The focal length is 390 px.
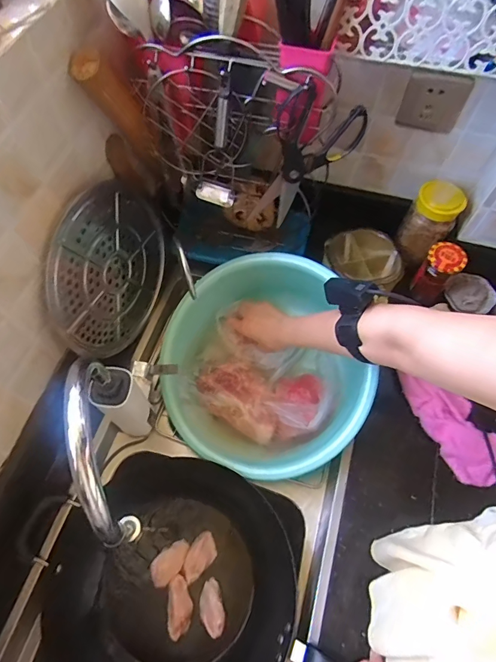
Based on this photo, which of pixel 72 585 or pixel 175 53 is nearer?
pixel 175 53

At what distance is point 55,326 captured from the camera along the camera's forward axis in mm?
554

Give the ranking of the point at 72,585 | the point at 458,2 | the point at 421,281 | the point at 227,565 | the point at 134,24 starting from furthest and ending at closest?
1. the point at 421,281
2. the point at 227,565
3. the point at 72,585
4. the point at 134,24
5. the point at 458,2

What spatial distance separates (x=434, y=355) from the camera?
370 mm

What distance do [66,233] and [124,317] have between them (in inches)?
7.71

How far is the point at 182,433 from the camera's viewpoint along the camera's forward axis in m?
0.68

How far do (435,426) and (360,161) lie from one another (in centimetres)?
49.5

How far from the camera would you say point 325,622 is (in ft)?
1.79

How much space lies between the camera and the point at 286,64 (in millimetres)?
473

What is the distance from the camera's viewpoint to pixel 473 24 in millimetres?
441

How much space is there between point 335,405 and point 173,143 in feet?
1.65

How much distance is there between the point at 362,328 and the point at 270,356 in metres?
0.27

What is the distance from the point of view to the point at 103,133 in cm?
57.5

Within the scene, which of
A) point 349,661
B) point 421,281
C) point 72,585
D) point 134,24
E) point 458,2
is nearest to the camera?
point 458,2

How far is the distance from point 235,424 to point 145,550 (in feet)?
0.85

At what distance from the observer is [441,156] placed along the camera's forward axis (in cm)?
69.2

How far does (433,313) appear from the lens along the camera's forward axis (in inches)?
16.55

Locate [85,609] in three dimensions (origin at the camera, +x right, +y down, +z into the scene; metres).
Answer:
(-0.239, 0.411, 0.566)

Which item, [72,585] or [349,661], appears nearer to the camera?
[349,661]

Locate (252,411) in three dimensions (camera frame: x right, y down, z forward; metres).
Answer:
(0.008, 0.148, 0.712)

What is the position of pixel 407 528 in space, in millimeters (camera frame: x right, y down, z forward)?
(231, 286, 563)

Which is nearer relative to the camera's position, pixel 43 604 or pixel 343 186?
pixel 43 604

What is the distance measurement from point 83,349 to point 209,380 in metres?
0.24
